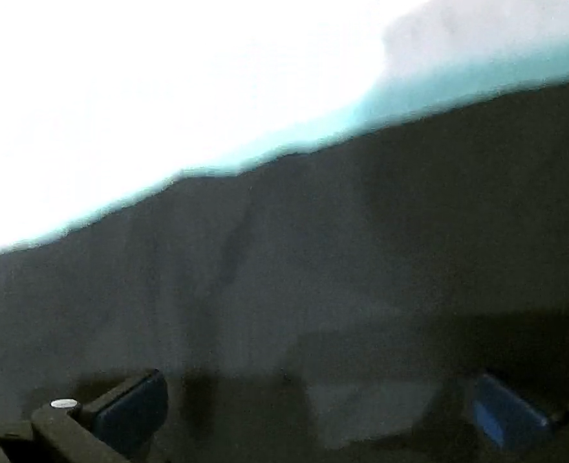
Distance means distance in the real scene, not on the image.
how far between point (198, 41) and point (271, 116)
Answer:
11.3 cm or so.
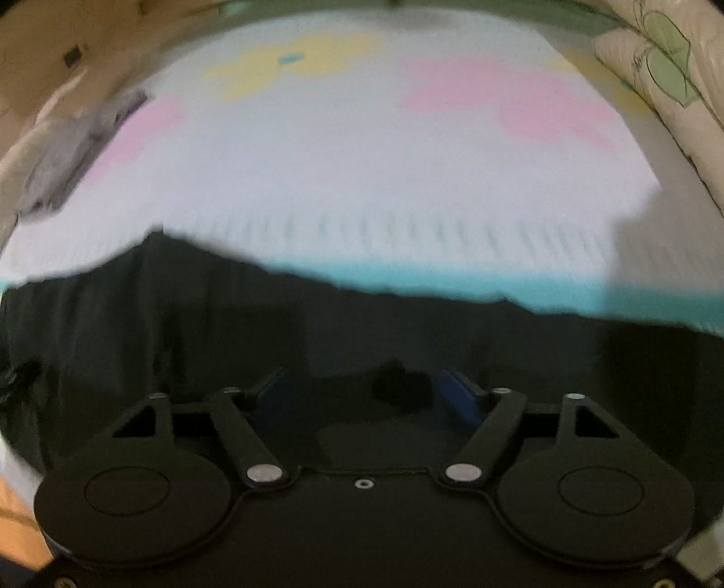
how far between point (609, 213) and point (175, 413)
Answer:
34.7 cm or so.
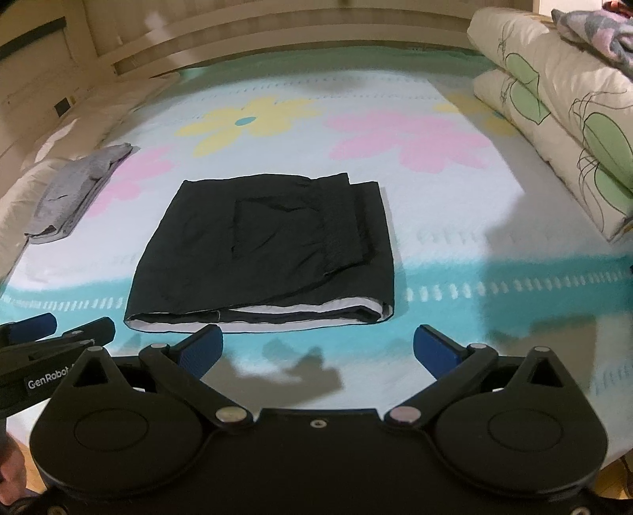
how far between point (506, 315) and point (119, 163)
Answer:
82.1 cm or so.
